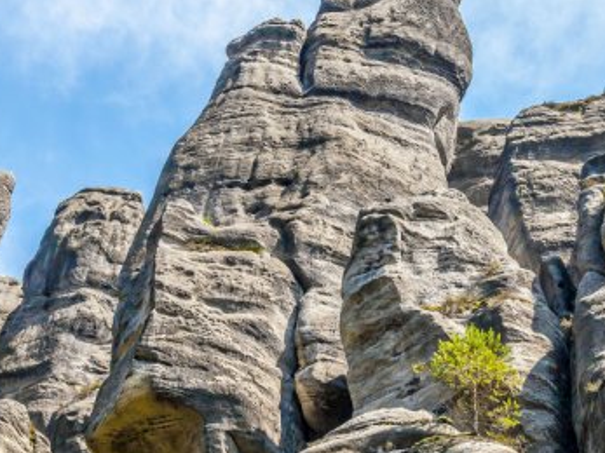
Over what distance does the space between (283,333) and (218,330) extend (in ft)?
8.14

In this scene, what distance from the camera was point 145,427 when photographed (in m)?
40.2

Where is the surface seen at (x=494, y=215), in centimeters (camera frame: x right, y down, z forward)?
(806, -48, 5664)

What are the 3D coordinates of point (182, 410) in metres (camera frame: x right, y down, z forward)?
(-3.47, 5.33, 39.58)

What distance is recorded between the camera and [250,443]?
1540 inches

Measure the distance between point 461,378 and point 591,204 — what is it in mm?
12491

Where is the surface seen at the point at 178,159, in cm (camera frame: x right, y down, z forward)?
(-504, -274, 5569)

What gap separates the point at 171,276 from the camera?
43.4 meters

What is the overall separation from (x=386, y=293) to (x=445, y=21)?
2780 cm

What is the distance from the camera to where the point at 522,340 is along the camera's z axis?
3725 cm

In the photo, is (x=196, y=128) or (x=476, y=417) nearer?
(x=476, y=417)

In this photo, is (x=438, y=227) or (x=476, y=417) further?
(x=438, y=227)

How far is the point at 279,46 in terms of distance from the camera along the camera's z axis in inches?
2446

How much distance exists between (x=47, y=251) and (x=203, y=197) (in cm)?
1861

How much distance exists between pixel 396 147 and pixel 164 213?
13.0m

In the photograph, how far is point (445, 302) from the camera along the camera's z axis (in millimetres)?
39525

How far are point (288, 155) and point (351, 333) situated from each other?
15.5 metres

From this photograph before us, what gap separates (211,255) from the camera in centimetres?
4534

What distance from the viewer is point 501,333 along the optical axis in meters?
37.5

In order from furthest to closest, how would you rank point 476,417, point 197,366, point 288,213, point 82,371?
point 82,371 > point 288,213 > point 197,366 > point 476,417

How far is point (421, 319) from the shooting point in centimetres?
3822

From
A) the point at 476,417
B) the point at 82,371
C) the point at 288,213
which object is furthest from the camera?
the point at 82,371
